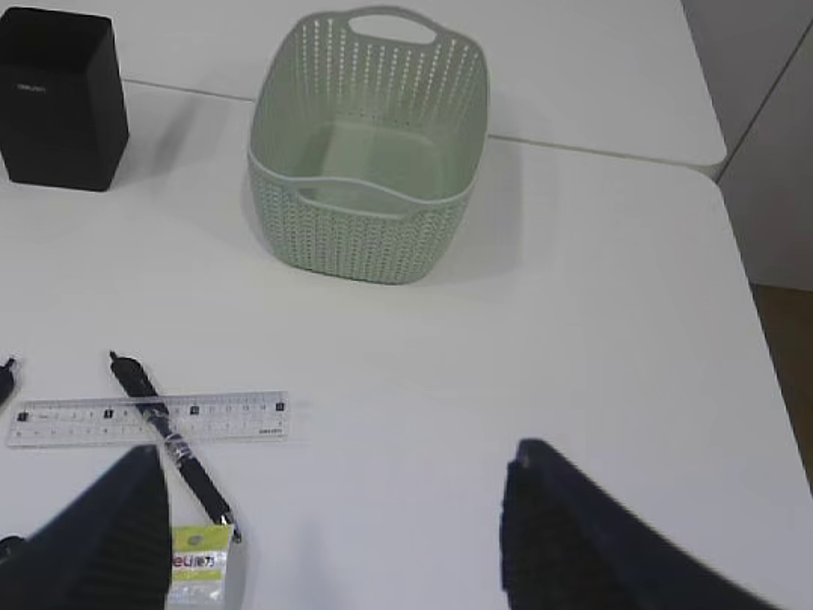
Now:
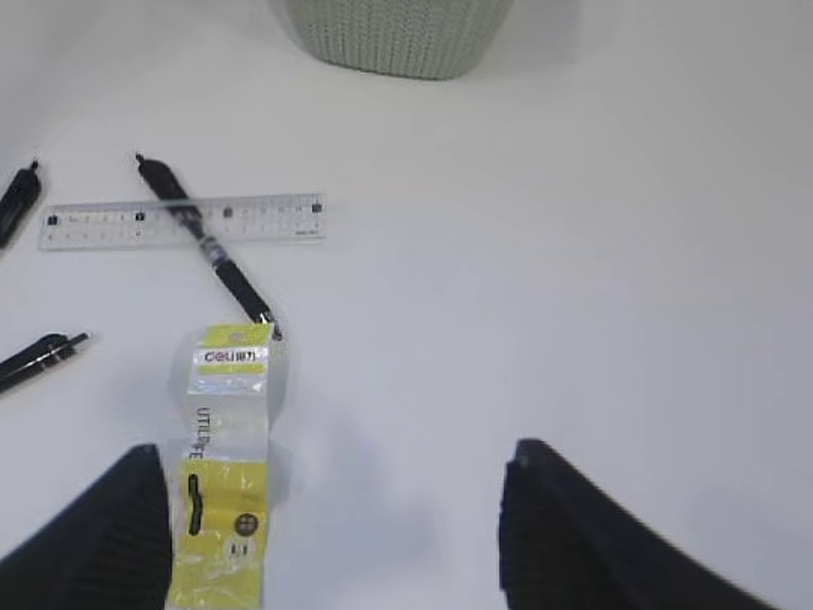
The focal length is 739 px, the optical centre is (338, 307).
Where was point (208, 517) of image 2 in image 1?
out of view
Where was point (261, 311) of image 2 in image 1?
[222, 512]
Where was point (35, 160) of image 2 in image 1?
[11, 357]
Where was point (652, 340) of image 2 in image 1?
hidden
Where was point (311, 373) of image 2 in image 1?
[270, 578]
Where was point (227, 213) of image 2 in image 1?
[193, 411]
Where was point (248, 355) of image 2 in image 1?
[206, 560]
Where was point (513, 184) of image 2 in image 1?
[466, 384]
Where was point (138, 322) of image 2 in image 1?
hidden
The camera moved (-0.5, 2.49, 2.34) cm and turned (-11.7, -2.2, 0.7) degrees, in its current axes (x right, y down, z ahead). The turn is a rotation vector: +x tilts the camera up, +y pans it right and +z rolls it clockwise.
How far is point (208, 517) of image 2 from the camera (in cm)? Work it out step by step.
Same point in image 1: out of view, so can't triangulate
Estimated depth ≈ 34.7 cm
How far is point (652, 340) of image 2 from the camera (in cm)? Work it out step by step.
Same point in image 1: hidden, so can't triangulate
Estimated depth ≈ 40.0 cm
